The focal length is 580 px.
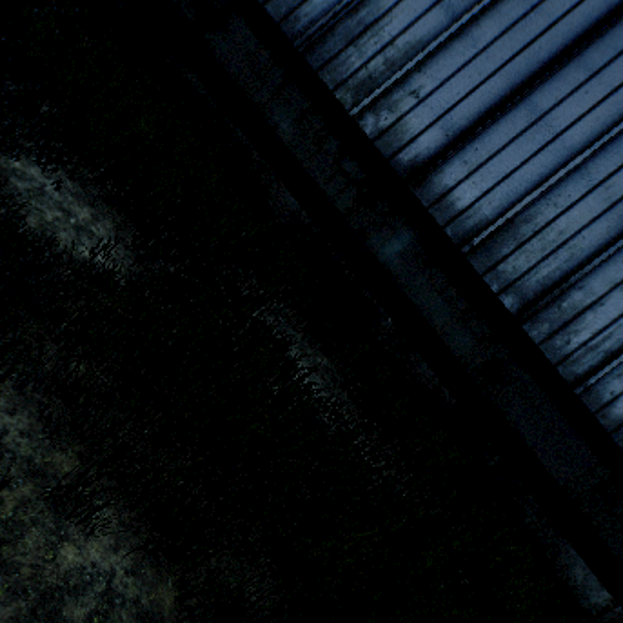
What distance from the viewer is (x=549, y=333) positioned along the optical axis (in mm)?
9340

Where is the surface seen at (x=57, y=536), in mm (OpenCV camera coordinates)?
(-1364, 1219, 3104)

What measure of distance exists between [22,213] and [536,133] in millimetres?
7835

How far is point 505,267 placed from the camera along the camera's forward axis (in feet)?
31.0

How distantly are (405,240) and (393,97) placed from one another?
2.35 meters

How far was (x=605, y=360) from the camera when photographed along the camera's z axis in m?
9.24

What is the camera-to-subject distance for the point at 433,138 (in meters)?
9.59

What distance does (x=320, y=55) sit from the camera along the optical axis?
982 centimetres

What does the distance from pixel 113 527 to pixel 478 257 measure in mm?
7528

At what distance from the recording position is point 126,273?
5435 millimetres

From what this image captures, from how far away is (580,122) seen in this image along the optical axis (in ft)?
30.7

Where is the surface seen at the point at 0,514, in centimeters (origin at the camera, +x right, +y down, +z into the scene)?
(-158, 104, 294)

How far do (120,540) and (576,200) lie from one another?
28.2ft

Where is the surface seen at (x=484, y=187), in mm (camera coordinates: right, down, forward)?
(2820, -1985, 9494)

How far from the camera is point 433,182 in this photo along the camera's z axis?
959 centimetres

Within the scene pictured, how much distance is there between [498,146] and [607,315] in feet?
10.6

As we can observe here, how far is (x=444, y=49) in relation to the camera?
960 cm
